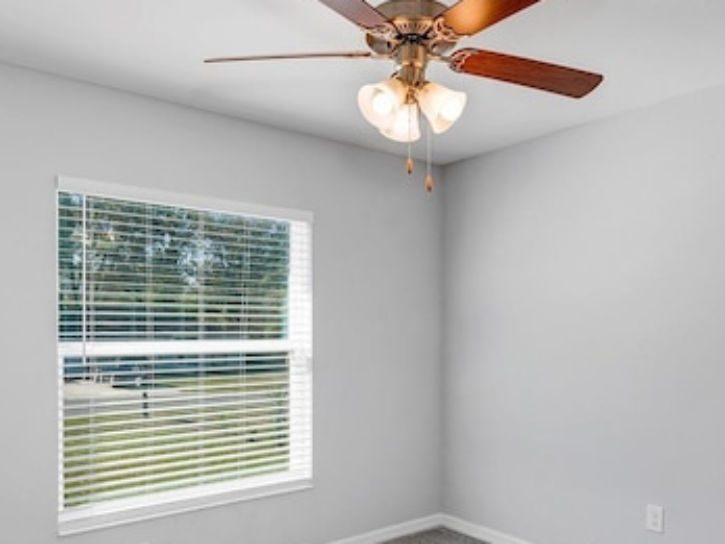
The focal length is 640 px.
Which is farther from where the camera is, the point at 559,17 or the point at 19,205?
the point at 19,205

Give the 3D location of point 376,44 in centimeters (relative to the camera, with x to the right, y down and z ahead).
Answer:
(4, -66, 195)

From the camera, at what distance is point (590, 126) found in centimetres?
334

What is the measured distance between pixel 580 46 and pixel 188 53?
1.49 metres

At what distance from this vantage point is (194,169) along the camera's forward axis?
317 centimetres

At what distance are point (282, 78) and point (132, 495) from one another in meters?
1.99

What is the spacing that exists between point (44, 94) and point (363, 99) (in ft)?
5.24

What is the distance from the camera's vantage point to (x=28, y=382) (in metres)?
2.65

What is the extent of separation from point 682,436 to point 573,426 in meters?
0.58

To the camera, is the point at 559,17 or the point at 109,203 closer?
the point at 559,17

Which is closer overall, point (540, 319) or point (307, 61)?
point (307, 61)

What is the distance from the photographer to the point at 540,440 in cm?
345

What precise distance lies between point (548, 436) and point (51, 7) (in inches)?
116

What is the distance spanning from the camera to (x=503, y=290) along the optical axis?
3.74 metres

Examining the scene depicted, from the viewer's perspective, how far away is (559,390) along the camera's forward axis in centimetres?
338

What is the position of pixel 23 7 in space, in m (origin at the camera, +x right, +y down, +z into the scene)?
(-1.12, -0.87, 2.27)

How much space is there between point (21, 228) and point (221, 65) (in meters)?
1.05

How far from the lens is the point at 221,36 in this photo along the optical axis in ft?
8.04

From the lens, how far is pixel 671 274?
2946mm

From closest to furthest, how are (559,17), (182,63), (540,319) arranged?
(559,17)
(182,63)
(540,319)

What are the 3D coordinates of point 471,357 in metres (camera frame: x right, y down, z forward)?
(0.68, 0.53, 3.90)

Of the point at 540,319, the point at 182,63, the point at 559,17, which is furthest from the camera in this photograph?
the point at 540,319

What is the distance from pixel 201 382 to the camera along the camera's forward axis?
10.4 feet
